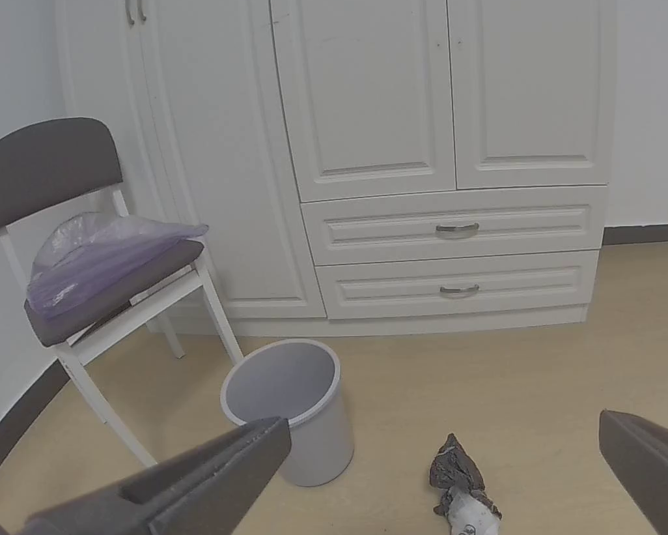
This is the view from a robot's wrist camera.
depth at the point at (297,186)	0.86 m
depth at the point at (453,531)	0.46 m
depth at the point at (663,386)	0.55 m
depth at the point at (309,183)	0.85 m
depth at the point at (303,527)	0.57 m
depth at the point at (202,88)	0.81 m
